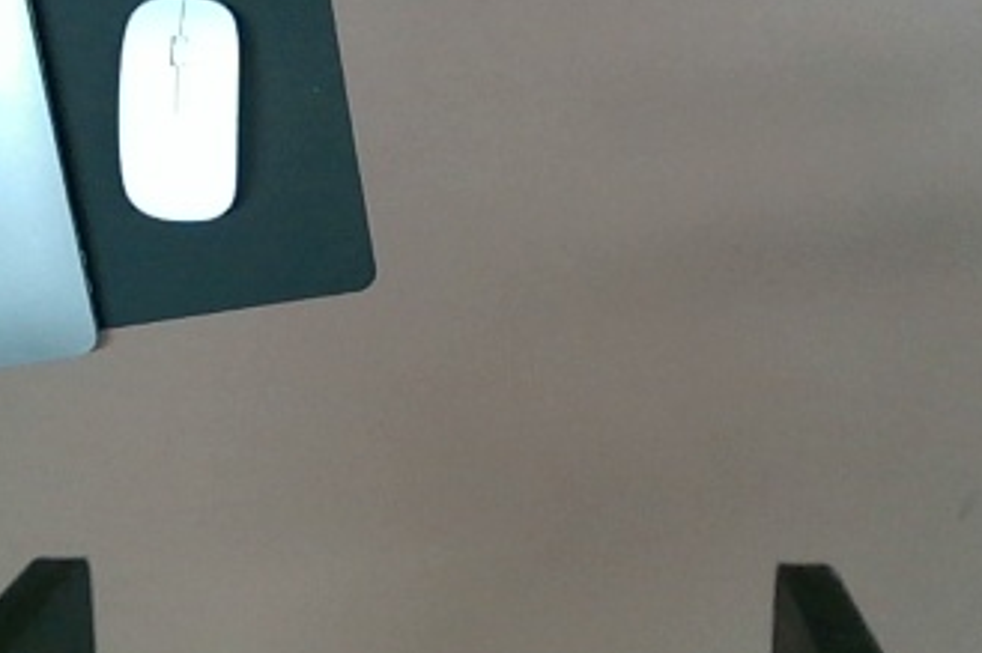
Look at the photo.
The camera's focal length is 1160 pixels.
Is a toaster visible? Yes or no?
no
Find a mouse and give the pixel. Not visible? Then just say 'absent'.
(183,102)
